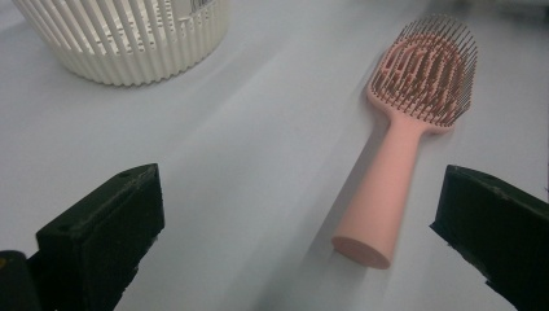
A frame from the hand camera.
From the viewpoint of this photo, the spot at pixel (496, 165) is 20.5 centimeters away.
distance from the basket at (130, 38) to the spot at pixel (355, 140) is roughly 16.6 centimeters
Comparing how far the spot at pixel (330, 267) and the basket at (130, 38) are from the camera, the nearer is the spot at pixel (330, 267).
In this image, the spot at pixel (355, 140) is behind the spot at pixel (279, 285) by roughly 5.9 centimeters.
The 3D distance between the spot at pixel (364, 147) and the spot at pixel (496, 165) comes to 9.9 centimeters.
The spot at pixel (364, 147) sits 20.3 centimeters from the camera.
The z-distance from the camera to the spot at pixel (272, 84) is 23.1 centimeters.
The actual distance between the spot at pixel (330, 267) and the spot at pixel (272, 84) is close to 14.6 centimeters.
